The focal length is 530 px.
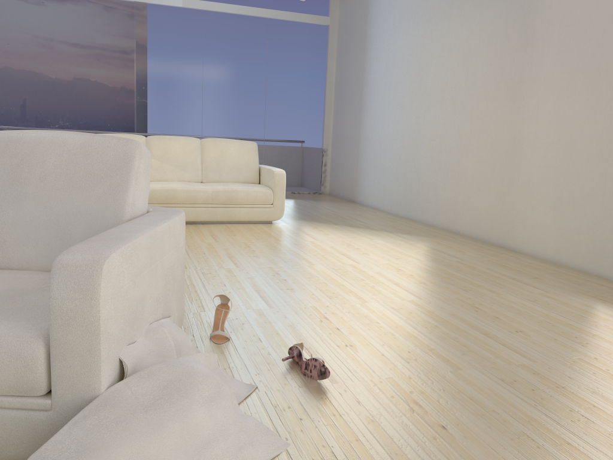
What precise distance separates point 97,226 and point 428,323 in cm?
163

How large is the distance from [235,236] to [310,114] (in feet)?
14.7

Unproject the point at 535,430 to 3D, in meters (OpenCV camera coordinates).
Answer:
(0.72, 0.63, 1.67)

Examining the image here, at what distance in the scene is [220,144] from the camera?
5.89 metres

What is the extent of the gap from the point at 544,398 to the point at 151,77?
24.1 feet

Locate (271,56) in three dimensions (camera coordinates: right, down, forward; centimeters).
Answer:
(-55, -275, 839)

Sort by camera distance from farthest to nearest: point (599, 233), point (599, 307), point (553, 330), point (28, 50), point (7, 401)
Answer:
point (28, 50) > point (599, 233) > point (599, 307) > point (553, 330) > point (7, 401)

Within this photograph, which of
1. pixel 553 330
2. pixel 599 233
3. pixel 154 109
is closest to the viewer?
pixel 553 330

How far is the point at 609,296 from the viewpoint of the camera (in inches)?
130

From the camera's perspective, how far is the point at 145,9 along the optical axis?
7.70 metres

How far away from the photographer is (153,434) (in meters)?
1.23

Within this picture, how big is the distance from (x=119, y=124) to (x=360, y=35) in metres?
8.56

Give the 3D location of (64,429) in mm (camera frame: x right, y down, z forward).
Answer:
(-549, 451, 1203)

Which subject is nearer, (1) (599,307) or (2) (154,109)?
(1) (599,307)

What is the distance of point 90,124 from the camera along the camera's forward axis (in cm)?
1334

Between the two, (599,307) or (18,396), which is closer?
(18,396)

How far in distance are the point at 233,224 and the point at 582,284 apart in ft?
10.5

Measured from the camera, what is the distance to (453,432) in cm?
164

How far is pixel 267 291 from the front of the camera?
121 inches

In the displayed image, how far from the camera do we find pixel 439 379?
2008 mm

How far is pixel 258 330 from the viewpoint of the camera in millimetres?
2429

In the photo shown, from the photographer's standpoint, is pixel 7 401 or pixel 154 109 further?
pixel 154 109

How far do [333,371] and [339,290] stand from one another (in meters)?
1.15
